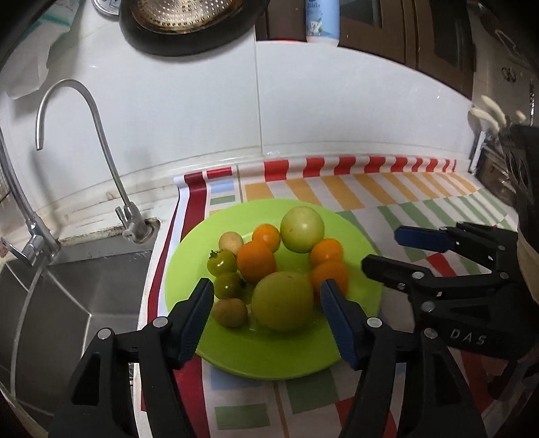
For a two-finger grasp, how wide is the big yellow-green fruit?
~4.7 cm.
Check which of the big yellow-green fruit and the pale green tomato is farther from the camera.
The pale green tomato.
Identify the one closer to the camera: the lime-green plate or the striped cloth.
The lime-green plate.
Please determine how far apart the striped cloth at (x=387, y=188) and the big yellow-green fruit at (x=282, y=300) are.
~32.1 cm.
